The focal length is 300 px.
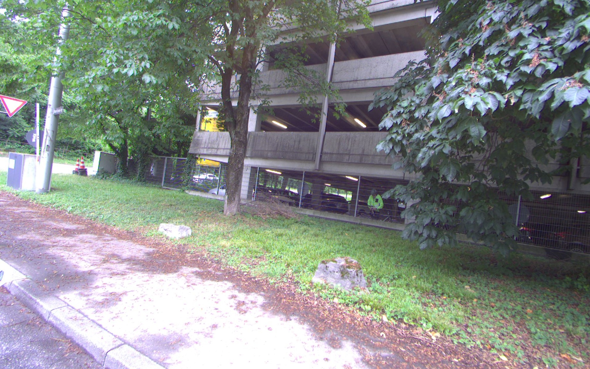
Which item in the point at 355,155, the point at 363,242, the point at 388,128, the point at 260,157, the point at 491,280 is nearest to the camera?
the point at 388,128

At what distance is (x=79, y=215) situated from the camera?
301 inches

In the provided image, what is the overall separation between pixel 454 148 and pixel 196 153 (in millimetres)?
15142

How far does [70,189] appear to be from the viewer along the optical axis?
11.7 meters

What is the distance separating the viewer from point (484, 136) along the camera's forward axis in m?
2.61

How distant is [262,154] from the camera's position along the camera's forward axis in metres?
14.1

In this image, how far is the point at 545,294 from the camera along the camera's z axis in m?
4.70

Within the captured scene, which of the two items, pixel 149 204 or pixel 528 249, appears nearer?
pixel 528 249

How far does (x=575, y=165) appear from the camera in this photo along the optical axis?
8.26 meters

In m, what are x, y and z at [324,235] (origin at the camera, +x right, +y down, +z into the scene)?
(0.67, 0.99, 7.33)

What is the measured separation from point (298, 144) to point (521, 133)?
976 cm

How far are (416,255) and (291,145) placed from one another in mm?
8241

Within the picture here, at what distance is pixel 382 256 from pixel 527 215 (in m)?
6.03

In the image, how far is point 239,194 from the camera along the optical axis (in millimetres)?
8954

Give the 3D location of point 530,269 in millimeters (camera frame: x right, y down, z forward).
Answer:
(4899, 1537, 6343)

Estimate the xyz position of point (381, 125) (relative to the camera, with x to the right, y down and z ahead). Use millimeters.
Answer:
(1227, -932, 4392)

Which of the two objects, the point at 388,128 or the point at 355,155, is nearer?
the point at 388,128

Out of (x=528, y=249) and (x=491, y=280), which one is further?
(x=528, y=249)

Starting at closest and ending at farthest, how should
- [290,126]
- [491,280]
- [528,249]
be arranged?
[491,280] → [528,249] → [290,126]

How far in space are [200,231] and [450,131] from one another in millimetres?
5635

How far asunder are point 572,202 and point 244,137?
15441 millimetres

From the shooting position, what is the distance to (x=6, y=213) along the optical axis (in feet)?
23.3

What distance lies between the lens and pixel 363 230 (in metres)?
9.11
